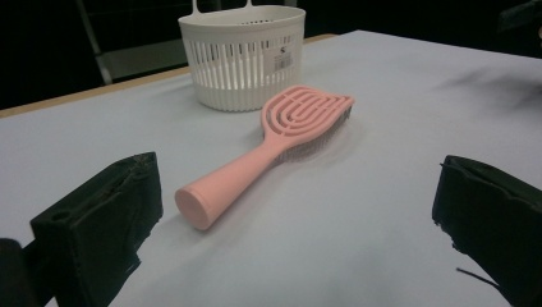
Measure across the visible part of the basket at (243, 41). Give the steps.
Real size ≈ 14.0 cm
Edge pixels: (187, 55), (301, 55)
Apparent size = 301 − 187 = 114 px
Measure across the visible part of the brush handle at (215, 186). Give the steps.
Real size ≈ 7.2 cm
Edge pixels: (185, 217), (251, 150)
Apparent size = √((251 − 185)² + (217 − 150)²) = 94 px
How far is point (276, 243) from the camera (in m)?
0.185
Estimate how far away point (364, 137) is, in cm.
29.2
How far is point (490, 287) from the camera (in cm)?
15.8
